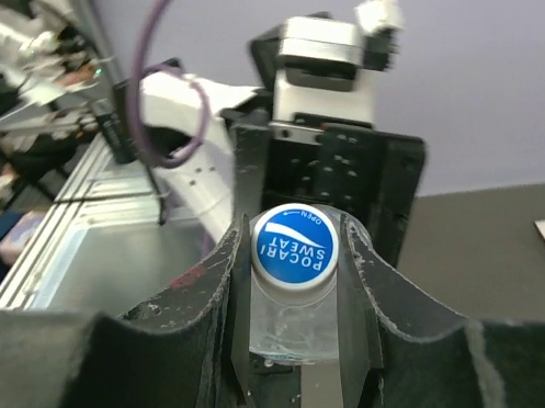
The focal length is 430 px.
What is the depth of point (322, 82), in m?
0.246
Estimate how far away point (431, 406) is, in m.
0.046
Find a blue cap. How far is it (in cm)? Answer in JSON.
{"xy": [294, 238], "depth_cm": 13.6}
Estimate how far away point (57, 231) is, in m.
0.939
